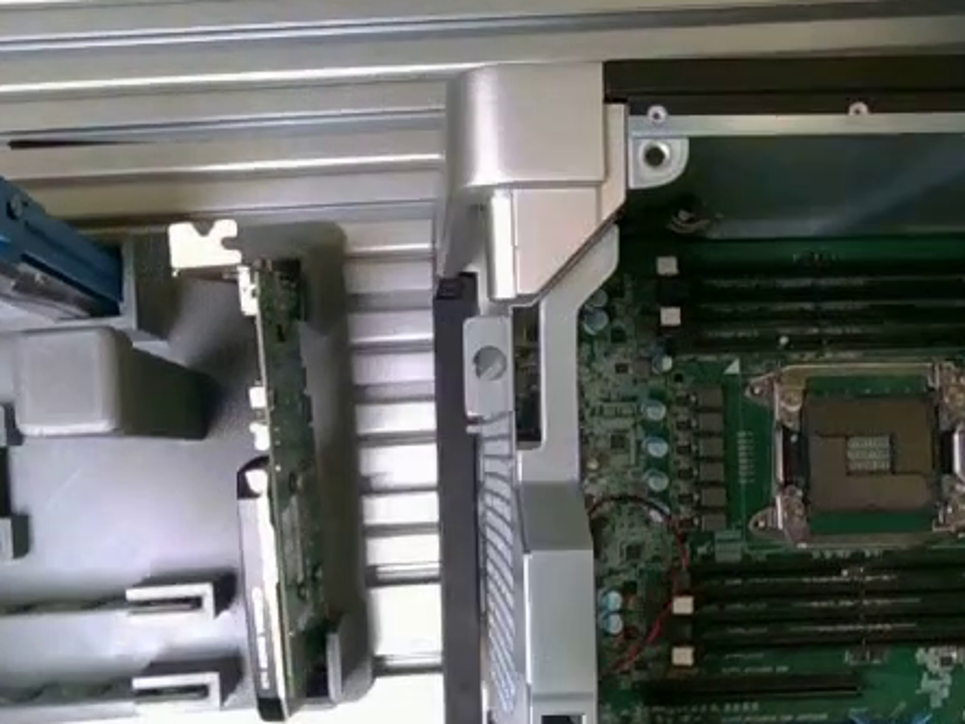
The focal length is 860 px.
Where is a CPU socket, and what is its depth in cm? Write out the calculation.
Position in the image: (879, 444)
Edge pixels: (873, 363), (876, 544)
Apparent size = √((876 - 873)² + (544 - 363)²) = 181 px
Real size ≈ 7.6 cm
Distance = focal length · real size / apparent size = 860 · 7.6 / 181 = 36.1 cm
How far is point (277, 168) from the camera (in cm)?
37.5
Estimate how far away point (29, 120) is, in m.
0.374
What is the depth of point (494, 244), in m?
0.215
